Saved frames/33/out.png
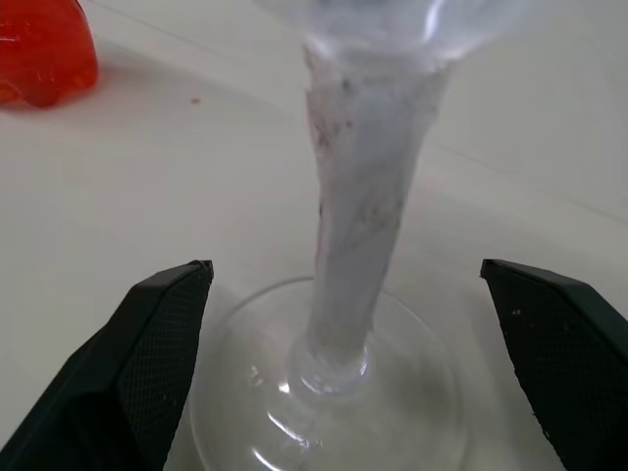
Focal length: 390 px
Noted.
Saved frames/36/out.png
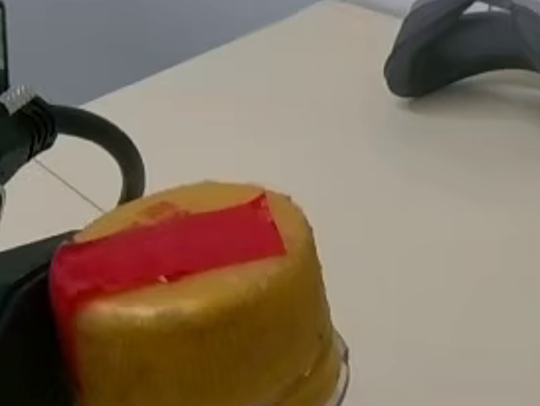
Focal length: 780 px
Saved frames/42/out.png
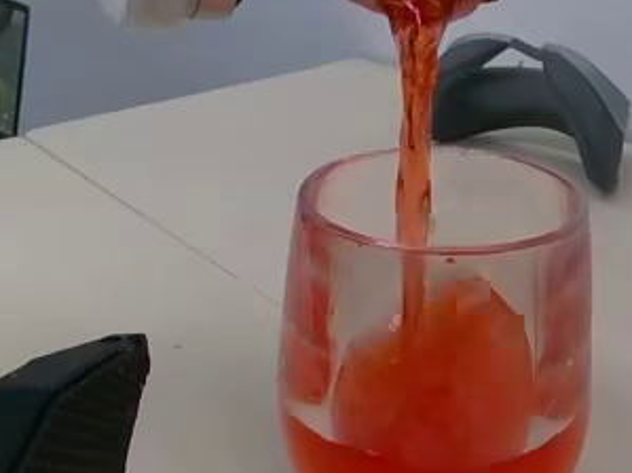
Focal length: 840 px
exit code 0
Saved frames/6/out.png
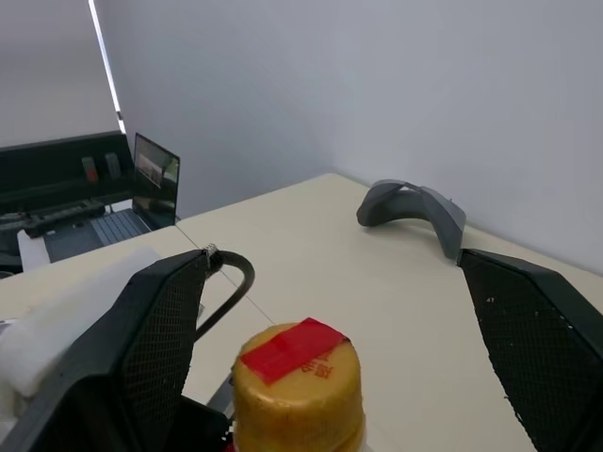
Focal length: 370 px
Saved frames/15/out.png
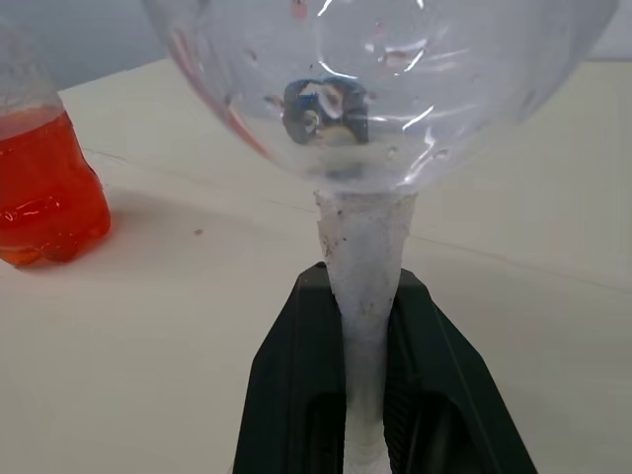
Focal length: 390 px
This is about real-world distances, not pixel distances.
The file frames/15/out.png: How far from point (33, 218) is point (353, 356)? 0.200 meters
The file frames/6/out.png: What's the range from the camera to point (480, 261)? 0.093 meters
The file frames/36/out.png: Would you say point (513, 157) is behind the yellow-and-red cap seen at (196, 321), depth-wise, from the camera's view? yes
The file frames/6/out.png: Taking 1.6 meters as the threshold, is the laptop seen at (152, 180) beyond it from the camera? no
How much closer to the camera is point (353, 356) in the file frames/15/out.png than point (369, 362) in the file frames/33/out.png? 0.033 meters
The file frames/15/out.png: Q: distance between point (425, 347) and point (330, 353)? 0.016 meters
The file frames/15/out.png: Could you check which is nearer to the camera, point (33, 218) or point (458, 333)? point (458, 333)
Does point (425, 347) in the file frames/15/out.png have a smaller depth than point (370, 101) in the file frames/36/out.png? yes
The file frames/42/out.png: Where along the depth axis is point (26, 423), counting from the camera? 0.071 meters
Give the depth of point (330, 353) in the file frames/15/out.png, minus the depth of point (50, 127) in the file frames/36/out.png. -0.083 meters
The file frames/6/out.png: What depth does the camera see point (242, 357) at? 0.091 meters
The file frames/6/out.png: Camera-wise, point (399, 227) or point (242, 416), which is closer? point (242, 416)
